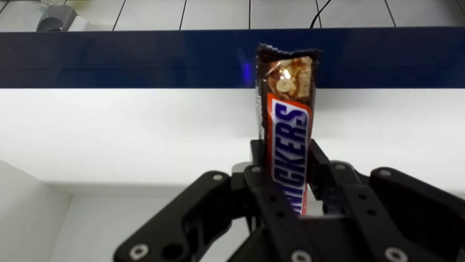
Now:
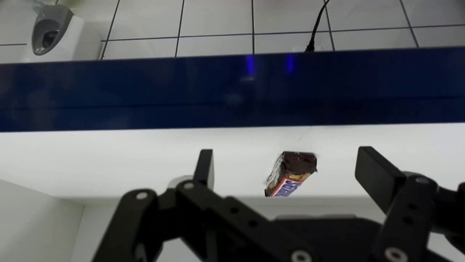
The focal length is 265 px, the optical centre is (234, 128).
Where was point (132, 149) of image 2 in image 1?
[119, 115]
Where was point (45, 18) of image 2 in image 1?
[50, 16]
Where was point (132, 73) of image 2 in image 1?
[123, 42]
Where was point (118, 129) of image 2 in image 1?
[105, 88]
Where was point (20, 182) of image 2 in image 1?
[9, 158]
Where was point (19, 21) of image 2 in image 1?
[25, 20]
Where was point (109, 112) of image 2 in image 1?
[98, 74]
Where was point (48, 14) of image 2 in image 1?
[53, 12]
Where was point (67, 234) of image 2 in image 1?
[51, 221]
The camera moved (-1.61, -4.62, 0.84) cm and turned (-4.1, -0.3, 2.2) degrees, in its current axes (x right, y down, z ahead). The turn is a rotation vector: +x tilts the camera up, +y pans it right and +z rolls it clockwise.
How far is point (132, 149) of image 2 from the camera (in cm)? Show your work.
Match in image 1: (119, 115)
Lens distortion: small
Without the rotation = (119, 115) rotated by (4.1, 0.3, -2.2) degrees = (119, 100)
Shift in y = 100 - 149 = -49 px
Pixels from centre = 100 - 128 = -28 px
Depth = (focal length * move down - pixels from centre * move ahead) / shift = (265 * (-4.62) - (-28) * 0.84) / (-49) = (-1224.3 - (-23.52)) / (-49) = -1200.78 / (-49) = 24.5 cm
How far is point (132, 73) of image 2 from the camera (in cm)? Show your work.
Match in image 1: (123, 42)
Lens distortion: small
Without the rotation = (123, 42) rotated by (4.1, 0.3, -2.2) degrees = (118, 25)
Shift in y = 25 - 73 = -48 px
Pixels from centre = 25 - 128 = -103 px
Depth = (focal length * move down - pixels from centre * move ahead) / shift = (265 * (-4.62) - (-103) * 0.84) / (-48) = (-1224.3 - (-86.52)) / (-48) = -1137.78 / (-48) = 23.7 cm
